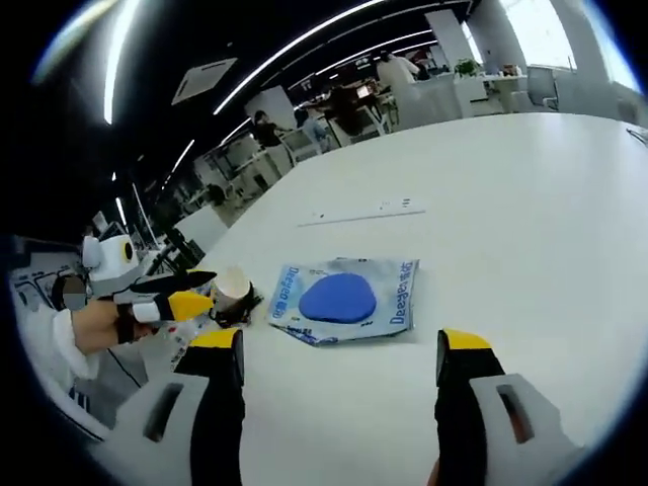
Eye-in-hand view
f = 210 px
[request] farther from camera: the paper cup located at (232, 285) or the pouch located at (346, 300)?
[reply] the paper cup
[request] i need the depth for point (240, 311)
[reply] 33.2 cm
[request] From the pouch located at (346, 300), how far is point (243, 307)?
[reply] 19.6 cm
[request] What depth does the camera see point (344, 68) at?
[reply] 256.4 cm
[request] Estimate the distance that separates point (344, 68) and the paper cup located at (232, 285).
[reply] 350.1 cm
